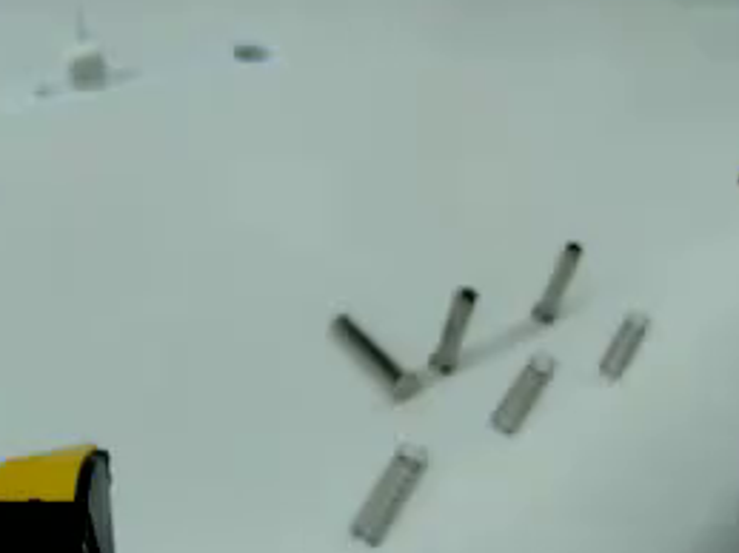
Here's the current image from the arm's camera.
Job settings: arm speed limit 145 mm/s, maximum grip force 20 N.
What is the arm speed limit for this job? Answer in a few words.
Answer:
145 mm/s
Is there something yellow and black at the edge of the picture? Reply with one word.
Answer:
Yes
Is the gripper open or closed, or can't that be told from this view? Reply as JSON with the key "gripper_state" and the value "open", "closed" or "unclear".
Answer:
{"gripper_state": "unclear"}
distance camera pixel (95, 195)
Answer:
391 mm
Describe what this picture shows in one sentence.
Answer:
A blurry view of several small grey cylindrical parts lying on a pale surface, with a yellow and black object in the bottom-left corner and a couple of indistinct objects in the background.
